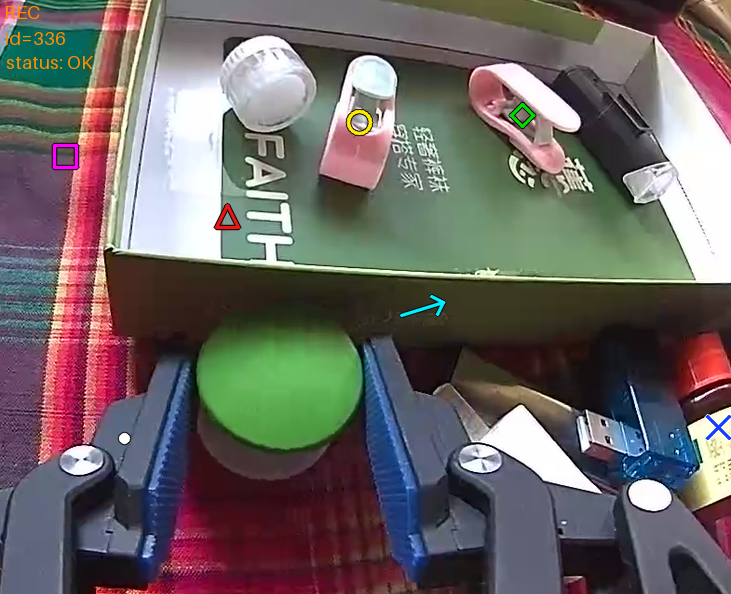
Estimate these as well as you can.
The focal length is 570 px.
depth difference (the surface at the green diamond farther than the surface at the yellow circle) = 37 millimeters.
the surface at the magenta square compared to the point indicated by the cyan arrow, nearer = The point indicated by the cyan arrow.
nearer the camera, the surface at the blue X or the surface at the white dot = The surface at the white dot.
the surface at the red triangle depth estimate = 158 millimeters.
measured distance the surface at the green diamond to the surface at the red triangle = 122 millimeters.
